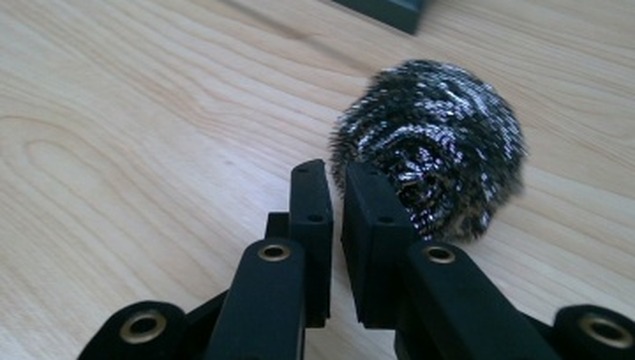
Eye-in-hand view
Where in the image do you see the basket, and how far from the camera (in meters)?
not in the image

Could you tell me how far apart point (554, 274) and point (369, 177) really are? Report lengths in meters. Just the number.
0.085

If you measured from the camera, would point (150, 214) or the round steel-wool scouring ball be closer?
round steel-wool scouring ball

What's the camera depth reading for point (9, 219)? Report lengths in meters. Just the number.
0.129

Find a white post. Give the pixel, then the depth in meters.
can't see any white post

